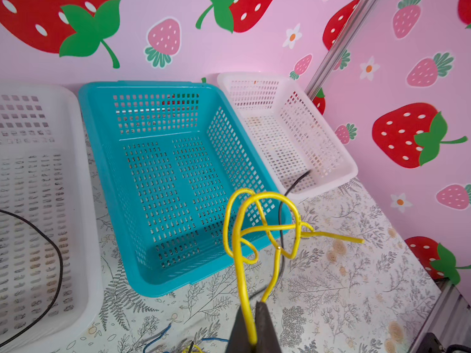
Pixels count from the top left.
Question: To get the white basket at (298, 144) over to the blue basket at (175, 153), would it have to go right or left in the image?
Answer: Left

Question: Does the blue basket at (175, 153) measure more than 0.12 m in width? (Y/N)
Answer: Y

